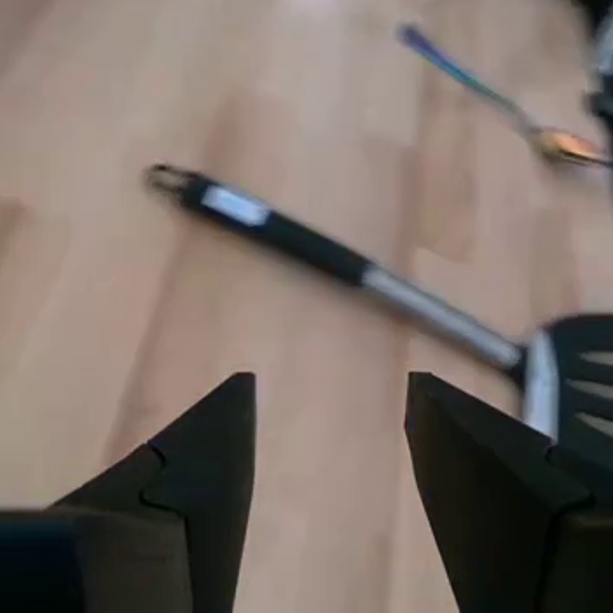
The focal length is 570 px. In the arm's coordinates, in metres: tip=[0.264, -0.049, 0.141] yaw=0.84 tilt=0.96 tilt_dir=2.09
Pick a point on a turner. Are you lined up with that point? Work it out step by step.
Turner: pixel (313, 248)
Spot straight below the gripper: (156, 525)
Offset right in the image ≈ 0.064 m
Offset up in the image ≈ 0.142 m
Image right, in the arm's axes = (cos(yaw), sin(yaw)) = (cos(0.84), sin(0.84)) = (0.667, 0.745)
Image up, in the arm's axes = (-sin(yaw), cos(yaw)) = (-0.745, 0.667)
Move = offset right * image right + offset up * image up = 0.064 * (0.667, 0.745) + 0.142 * (-0.745, 0.667) = (-0.063, 0.142) m
New position = tip + move = (0.264, -0.049) + (-0.063, 0.142) = (0.201, 0.093) m
Distance to move = sqrt((-0.063)^2 + 0.142^2) = 0.155 m
Lined up (within 0.02 m)? 0.155 >= 0.02, so no
